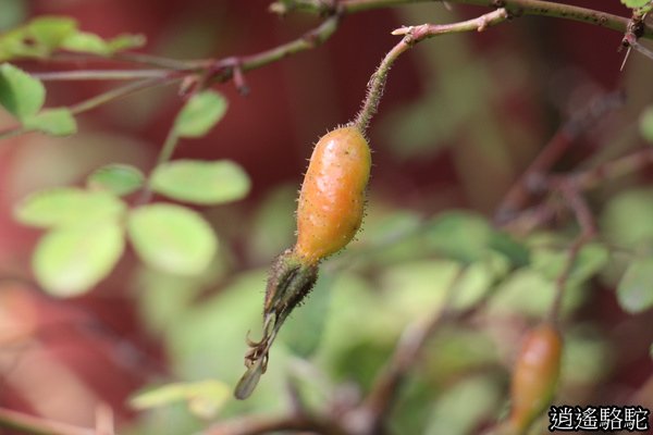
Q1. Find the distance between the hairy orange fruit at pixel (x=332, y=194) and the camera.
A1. The depth is 17.1 cm.

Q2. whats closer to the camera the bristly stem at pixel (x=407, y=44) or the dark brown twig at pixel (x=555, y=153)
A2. It looks like the bristly stem is nearer.

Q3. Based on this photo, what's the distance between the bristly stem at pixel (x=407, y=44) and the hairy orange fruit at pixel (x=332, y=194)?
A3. The distance is about 2.2 cm.

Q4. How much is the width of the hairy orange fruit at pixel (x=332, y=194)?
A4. About 0.8 cm, judging by the image.

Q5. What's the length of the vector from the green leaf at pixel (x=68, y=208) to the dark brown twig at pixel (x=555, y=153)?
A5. Just about 10.5 cm.

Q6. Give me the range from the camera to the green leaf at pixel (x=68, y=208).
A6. About 21.7 cm.

